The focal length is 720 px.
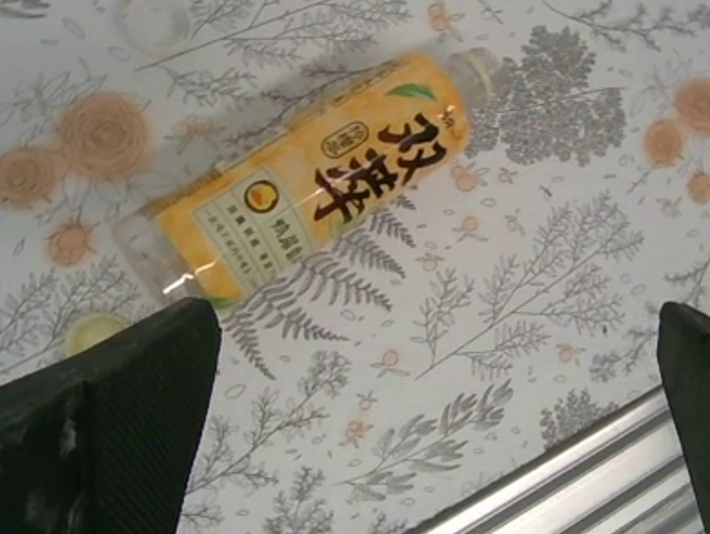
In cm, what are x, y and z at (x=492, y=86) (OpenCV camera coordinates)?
(8.3, -10.8, 41.7)

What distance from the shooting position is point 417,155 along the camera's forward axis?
348 millimetres

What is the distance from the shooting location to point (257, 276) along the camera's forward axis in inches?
13.10

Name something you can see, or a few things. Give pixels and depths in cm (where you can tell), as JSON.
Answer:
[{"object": "small round pale yellowish cap", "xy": [95, 330]}, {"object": "yellow label", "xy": [308, 195], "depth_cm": 32.8}]

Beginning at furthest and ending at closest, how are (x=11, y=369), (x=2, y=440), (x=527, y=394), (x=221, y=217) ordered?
(x=527, y=394) → (x=11, y=369) → (x=221, y=217) → (x=2, y=440)

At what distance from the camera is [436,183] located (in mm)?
406

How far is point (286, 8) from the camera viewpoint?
394mm

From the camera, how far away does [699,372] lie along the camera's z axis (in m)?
0.119

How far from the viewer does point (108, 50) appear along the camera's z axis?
1.226ft

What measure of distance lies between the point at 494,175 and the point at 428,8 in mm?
107

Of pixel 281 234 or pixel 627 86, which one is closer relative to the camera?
pixel 281 234

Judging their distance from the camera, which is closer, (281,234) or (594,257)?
(281,234)

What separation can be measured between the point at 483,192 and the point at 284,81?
129 millimetres

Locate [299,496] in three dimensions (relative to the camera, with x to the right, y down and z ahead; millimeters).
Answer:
(-28, 118, 381)

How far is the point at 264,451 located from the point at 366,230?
0.127 meters

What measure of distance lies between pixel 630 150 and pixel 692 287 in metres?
0.096

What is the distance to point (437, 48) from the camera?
411mm

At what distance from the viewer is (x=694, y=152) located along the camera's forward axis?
0.445m
